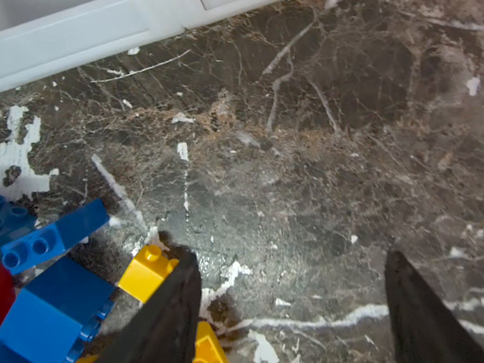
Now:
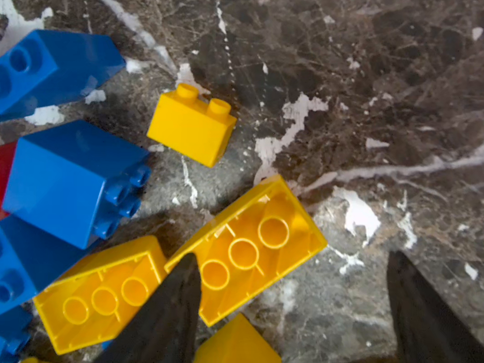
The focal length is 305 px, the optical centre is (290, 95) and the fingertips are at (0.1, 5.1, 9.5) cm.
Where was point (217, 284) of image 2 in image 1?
out of view
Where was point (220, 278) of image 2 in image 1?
out of view
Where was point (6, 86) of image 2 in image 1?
[24, 258]
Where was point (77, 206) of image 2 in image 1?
[56, 342]
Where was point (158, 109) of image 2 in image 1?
[129, 268]
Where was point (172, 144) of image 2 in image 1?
[135, 294]
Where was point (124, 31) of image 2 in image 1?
[113, 196]
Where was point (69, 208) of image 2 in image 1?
[48, 343]
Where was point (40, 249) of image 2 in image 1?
out of view
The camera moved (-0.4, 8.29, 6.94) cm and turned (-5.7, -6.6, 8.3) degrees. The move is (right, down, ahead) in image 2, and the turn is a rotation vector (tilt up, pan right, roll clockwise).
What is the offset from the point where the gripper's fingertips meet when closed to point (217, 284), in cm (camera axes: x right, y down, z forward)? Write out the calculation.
Match in image 1: out of view, so can't triangulate
Estimated depth: about 13.2 cm
Right of the camera: about -3.2 cm
Down from the camera: about 7.6 cm
Offset = (right, down, depth) - fingertips = (-3.2, 7.6, 13.2) - (0.1, 5.1, 9.5) = (-3.3, 2.5, 3.7) cm
Would closing now pinch that exact spot? no
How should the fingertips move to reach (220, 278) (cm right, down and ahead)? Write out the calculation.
Match in image 1: out of view, so can't triangulate
Estimated depth: about 13.2 cm
Right of the camera: about -3.0 cm
Down from the camera: about 7.4 cm
Offset = (right, down, depth) - fingertips = (-3.0, 7.4, 13.2) - (0.1, 5.1, 9.5) = (-3.1, 2.3, 3.7) cm
Would closing now pinch that exact spot? no
